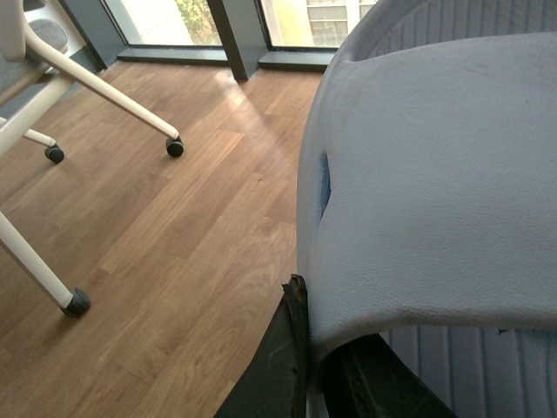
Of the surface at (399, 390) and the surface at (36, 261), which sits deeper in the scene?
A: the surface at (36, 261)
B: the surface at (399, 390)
A
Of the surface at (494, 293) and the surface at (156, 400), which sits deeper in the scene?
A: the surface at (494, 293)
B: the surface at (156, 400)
B
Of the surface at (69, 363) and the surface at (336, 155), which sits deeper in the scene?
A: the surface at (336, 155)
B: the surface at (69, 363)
B
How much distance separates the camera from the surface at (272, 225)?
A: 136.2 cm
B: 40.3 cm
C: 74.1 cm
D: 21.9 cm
C
